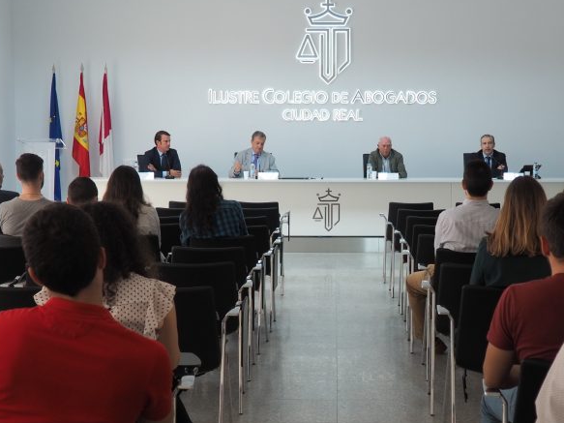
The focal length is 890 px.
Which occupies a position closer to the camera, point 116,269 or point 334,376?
point 116,269

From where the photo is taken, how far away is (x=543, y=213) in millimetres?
2758

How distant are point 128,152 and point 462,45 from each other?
16.5 ft

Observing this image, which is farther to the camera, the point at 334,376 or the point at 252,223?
the point at 252,223

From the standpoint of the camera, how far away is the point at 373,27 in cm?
1264

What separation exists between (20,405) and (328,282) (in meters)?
6.62

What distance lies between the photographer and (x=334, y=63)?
12.7 m

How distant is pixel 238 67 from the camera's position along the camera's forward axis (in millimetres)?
12754

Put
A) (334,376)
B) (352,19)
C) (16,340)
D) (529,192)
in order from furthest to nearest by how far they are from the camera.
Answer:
1. (352,19)
2. (334,376)
3. (529,192)
4. (16,340)

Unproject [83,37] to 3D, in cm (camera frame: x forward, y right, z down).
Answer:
(1290, -283, -248)

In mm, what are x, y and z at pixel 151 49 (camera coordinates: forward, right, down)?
(12850, -1859, -2299)

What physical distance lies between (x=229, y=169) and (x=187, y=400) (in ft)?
26.9

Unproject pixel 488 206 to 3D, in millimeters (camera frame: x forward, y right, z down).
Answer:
(5189, 1201, -28)

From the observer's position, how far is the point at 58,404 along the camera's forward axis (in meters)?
2.04

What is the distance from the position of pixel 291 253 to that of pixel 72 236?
8.63m

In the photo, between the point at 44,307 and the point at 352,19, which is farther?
the point at 352,19

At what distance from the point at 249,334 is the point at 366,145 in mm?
7833

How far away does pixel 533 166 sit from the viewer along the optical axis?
10987 millimetres

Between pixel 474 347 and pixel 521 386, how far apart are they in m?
1.15

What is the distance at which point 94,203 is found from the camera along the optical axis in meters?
2.98

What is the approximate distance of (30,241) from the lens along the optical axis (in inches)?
82.7

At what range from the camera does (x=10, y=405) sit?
6.80ft

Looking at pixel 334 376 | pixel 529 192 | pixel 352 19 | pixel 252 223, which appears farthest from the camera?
pixel 352 19
